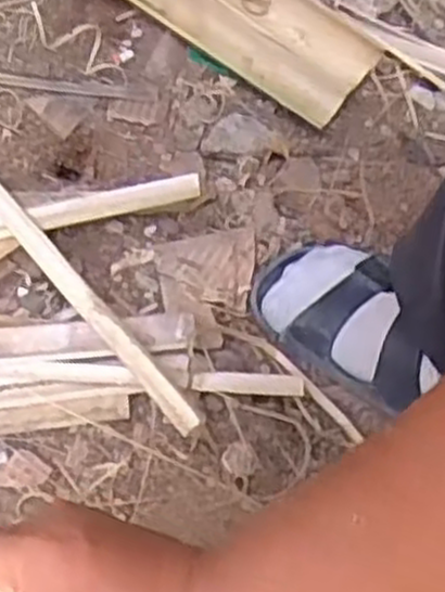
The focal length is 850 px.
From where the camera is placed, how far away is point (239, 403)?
2.076 feet

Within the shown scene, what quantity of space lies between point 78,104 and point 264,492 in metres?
0.376

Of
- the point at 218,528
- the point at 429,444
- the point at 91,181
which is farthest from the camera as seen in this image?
the point at 91,181

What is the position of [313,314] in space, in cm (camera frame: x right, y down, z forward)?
(6.8, 1.4, 64.7)

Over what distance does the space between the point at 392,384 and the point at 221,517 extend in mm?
153

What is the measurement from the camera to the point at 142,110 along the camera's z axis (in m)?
0.756

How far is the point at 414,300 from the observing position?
0.550 metres

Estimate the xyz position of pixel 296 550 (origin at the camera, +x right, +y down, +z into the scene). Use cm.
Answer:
(2.6, 9.1, 31.9)

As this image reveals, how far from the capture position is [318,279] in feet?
2.171

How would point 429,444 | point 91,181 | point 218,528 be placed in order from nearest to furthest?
point 429,444, point 218,528, point 91,181

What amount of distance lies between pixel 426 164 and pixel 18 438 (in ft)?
1.383

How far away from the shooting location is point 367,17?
788mm

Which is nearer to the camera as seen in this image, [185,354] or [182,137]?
[185,354]

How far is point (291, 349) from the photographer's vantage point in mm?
671

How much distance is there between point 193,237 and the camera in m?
0.699

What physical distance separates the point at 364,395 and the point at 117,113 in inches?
12.90

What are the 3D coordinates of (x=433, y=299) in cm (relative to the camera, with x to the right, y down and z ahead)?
(12.7, 0.2, 52.4)

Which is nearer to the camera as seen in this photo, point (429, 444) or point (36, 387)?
point (429, 444)

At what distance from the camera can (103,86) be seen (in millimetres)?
759

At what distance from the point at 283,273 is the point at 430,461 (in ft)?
1.279

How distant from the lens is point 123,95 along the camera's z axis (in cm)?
76.0

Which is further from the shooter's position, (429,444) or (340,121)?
(340,121)

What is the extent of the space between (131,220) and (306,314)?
0.554 feet
